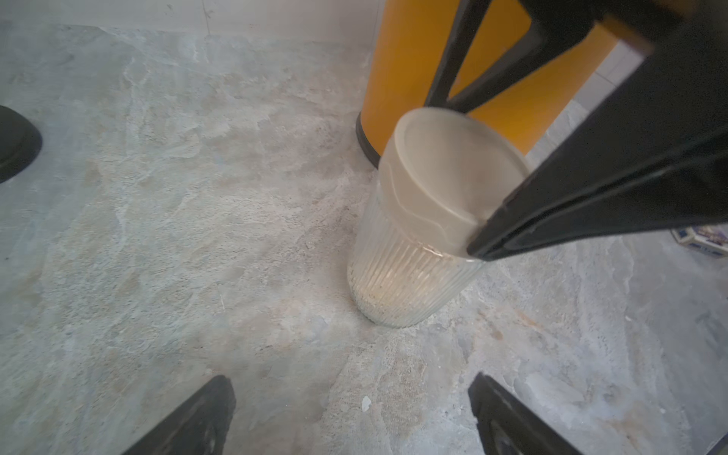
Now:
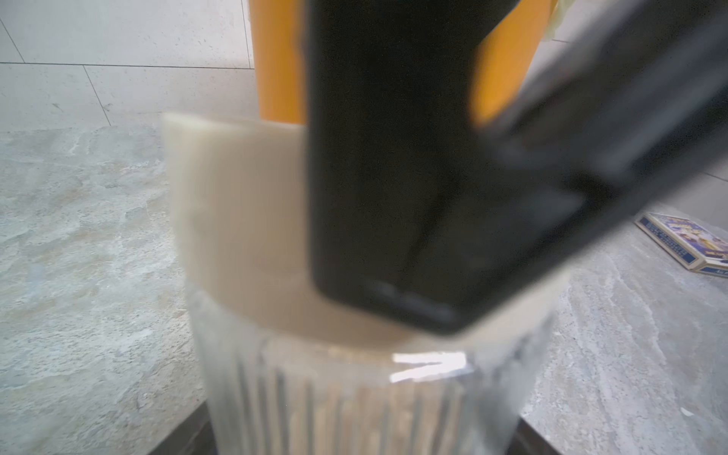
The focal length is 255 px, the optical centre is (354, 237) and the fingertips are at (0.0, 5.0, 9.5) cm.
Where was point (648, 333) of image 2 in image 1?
[625, 275]
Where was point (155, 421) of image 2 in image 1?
[318, 256]
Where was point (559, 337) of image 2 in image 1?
[561, 264]
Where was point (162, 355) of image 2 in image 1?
[312, 223]
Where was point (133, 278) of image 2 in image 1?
[279, 173]
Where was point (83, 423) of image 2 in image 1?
[282, 249]
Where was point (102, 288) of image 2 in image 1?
[262, 176]
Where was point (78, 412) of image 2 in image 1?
[277, 243]
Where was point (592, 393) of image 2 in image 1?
[571, 297]
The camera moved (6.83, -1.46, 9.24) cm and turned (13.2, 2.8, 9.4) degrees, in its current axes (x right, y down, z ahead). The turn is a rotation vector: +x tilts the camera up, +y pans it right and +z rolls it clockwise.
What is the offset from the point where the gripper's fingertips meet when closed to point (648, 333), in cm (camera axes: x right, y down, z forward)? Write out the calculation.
Same point in image 1: (625, 275)
Lens distortion: small
Corrected for the turn = (625, 275) rotated by (-13.2, -2.8, -9.4) degrees = (617, 290)
Disparity in y = 290 - 333 = -43 px
Pixels from centre = 290 - 237 = 53 px
Depth = (focal length × move down - pixels from centre × move ahead) / disparity = (255 × (-1.46) - 53 × 9.24) / (-43) = (-372.3 - 489.72) / (-43) = -862.02 / (-43) = 20.0 cm
Right of the camera ≈ 23.3 cm
Down from the camera ≈ 7.0 cm
From the fingertips = (right, down, depth) - fingertips = (23.3, 7.0, 20.0) - (0.0, 5.0, 9.5) = (23.3, 2.0, 10.5) cm
Would closing now pinch that exact spot? no
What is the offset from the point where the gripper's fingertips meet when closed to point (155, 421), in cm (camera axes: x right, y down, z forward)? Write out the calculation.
Same point in image 1: (318, 256)
Lens distortion: small
Corrected for the turn = (318, 256) rotated by (-13.2, -2.8, -9.4) degrees = (312, 325)
Disparity in x = 312 - 155 = 157 px
Pixels from centre = 312 - 354 = -42 px
Depth = (focal length × move right - pixels from centre × move ahead) / disparity = (255 × 6.83 - (-42) × 9.24) / 157 = (1741.65 - (-388.08)) / 157 = 2129.73 / 157 = 13.6 cm
Right of the camera ≈ -10.6 cm
Down from the camera ≈ 9.2 cm
From the fingertips = (right, down, depth) - fingertips = (-10.6, 9.2, 13.6) - (0.0, 5.0, 9.5) = (-10.6, 4.2, 4.1) cm
Would closing now pinch that exact spot? no
